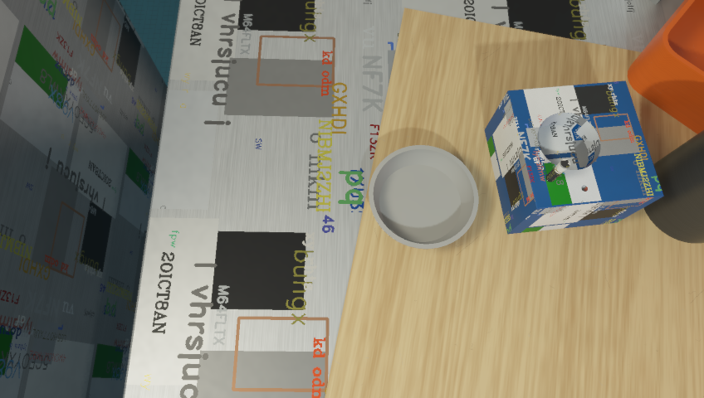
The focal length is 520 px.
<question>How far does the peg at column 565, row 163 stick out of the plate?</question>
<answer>27 millimeters</answer>
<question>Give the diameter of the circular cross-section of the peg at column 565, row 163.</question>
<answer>7 millimeters</answer>
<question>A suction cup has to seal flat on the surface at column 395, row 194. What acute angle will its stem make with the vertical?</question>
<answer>0°</answer>
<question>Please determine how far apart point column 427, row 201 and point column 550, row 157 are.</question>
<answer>103 millimeters</answer>
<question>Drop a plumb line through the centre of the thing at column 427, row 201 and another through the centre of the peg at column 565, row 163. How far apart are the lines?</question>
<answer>86 millimeters</answer>
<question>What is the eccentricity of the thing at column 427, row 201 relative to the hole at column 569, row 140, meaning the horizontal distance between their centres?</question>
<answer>109 millimeters</answer>
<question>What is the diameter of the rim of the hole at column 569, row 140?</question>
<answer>48 millimeters</answer>
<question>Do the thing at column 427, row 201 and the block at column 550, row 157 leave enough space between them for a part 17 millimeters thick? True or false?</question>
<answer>true</answer>
